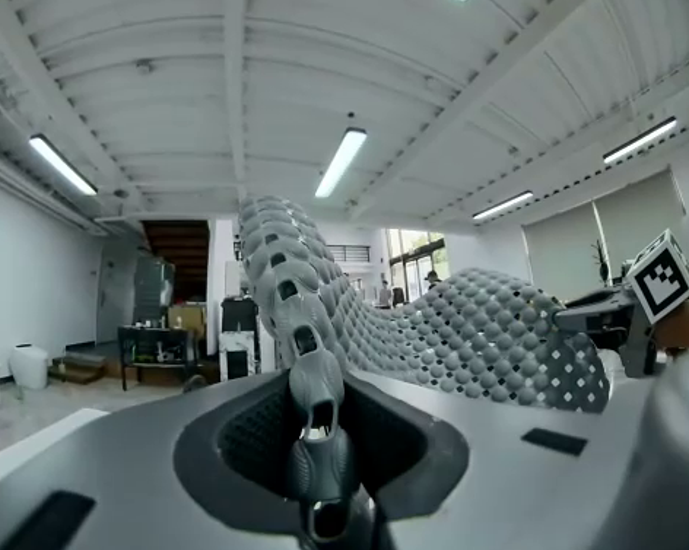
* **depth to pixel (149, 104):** 3.8 feet
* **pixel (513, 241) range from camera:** 15.4 feet
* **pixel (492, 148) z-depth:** 7.6 feet
